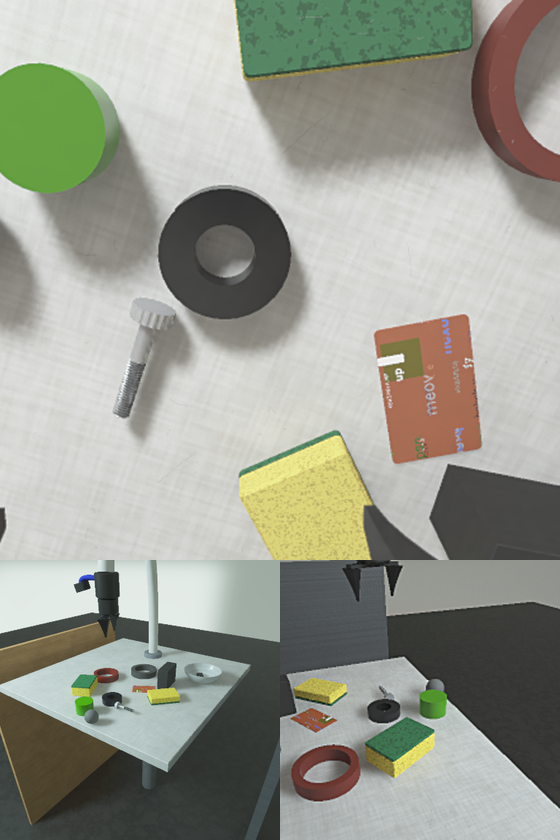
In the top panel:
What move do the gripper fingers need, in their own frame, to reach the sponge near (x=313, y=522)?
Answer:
Right 5.4cm, down 14.3cm and forward 21.0cm
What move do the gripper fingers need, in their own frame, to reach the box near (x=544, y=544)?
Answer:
Right 16.4cm, down 12.8cm and forward 16.7cm
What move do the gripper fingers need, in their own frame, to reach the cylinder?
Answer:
Left 7.5cm, up 7.4cm and forward 19.5cm
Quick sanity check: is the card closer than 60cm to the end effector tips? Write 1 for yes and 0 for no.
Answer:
1
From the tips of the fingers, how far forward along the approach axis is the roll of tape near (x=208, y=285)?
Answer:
21.6cm
